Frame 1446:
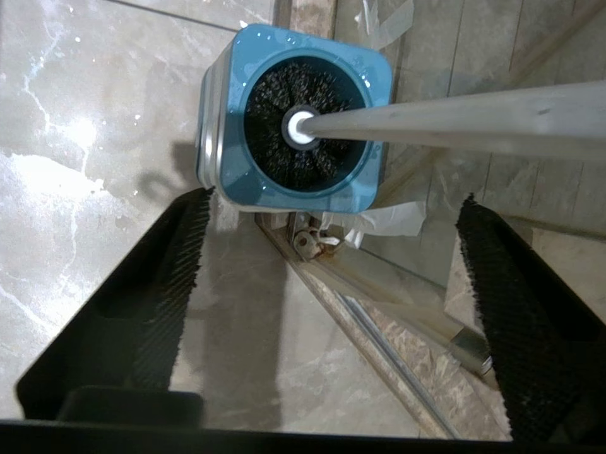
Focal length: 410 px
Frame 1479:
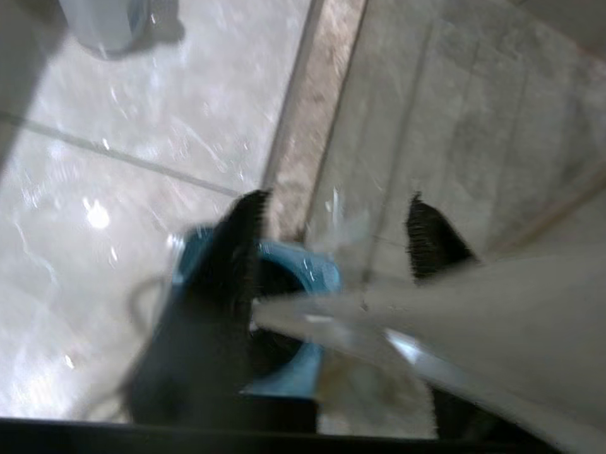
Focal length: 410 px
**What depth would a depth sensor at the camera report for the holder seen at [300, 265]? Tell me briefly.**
10.1 inches from the camera.

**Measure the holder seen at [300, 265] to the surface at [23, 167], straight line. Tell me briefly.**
I get 10.9 inches.

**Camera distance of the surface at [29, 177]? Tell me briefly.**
Looks like 14.0 inches.

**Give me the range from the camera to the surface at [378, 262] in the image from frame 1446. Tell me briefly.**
I'd say 11.4 inches.

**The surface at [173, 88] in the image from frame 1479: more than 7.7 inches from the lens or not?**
yes

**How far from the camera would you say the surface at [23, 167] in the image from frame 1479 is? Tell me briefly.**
Roughly 14.0 inches from the viewpoint.

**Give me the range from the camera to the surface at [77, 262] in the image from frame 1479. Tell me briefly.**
Estimated at 14.6 inches.

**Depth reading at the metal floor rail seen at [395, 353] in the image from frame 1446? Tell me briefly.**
Its depth is about 18.6 inches.

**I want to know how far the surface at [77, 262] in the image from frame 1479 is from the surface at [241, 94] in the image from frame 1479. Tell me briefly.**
About 9.0 inches apart.

